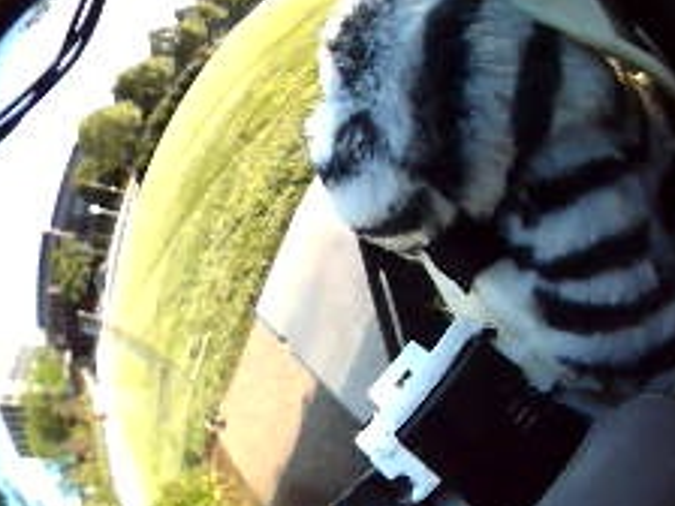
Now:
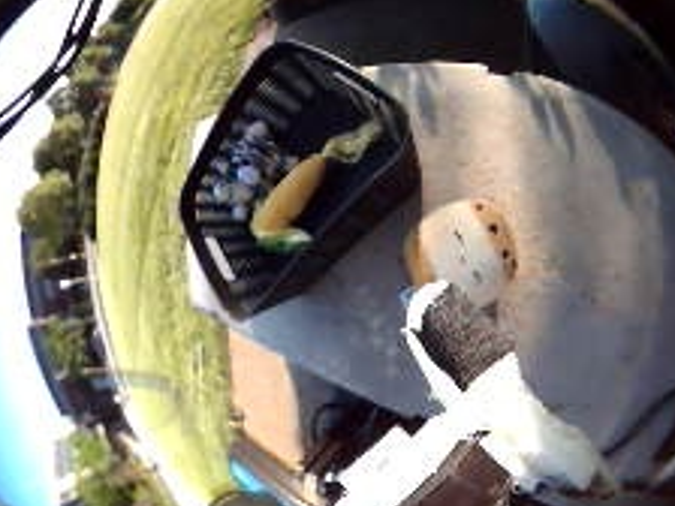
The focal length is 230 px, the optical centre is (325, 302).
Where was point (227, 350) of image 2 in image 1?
[238, 354]
